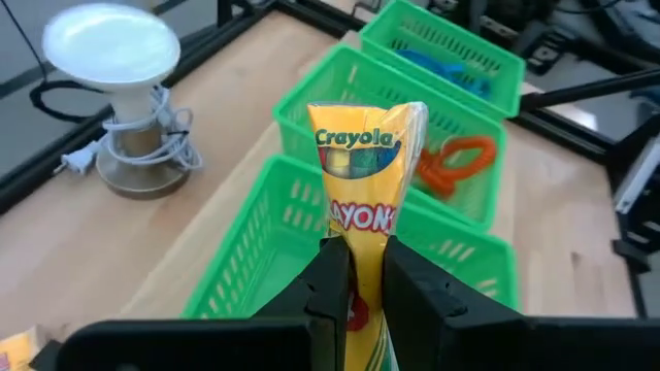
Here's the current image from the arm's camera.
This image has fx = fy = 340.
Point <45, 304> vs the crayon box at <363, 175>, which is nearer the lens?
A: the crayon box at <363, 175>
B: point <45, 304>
A
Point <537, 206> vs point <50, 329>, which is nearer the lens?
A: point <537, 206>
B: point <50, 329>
B
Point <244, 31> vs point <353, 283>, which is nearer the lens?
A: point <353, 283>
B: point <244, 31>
A
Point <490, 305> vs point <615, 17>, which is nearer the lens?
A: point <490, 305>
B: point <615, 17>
A
